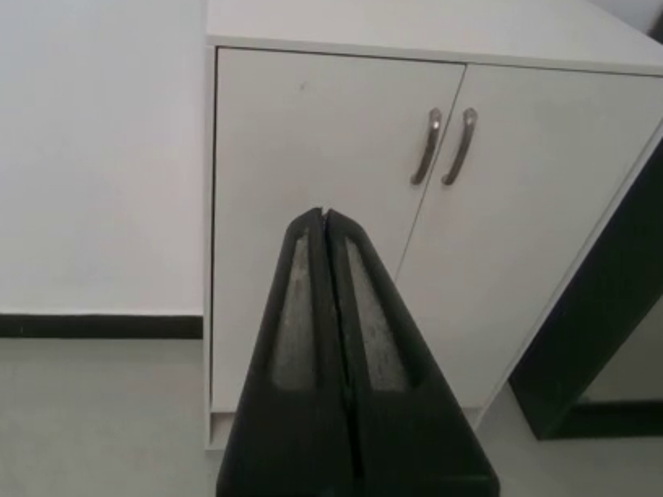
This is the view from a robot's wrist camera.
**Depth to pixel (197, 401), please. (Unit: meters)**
1.023 m.

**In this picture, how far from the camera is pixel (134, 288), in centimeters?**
101.4 cm.

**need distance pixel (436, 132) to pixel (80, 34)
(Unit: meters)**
0.500 m.

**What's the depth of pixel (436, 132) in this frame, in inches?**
21.8 in.

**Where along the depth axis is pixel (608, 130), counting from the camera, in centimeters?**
61.1 cm.

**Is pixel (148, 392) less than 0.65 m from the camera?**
No.

